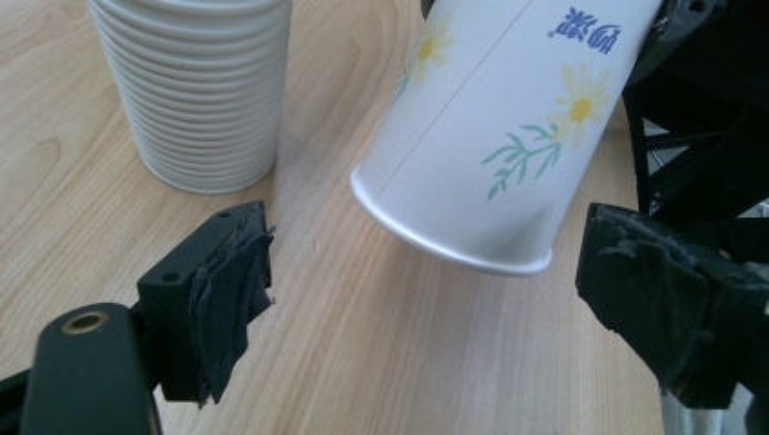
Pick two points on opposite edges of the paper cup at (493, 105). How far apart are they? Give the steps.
Real size ~ 5.4 cm
Edge pixels: (406, 68), (594, 148)
Size in the image = sqrt((594 - 406)**2 + (148 - 68)**2) = 204 px
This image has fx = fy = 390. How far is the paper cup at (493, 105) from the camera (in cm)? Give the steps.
Depth = focal length * real size / size in the image = 390 * 5.4 / 204 = 10.3 cm
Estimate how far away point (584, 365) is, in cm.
21.1
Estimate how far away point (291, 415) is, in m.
0.16
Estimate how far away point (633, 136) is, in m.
0.35
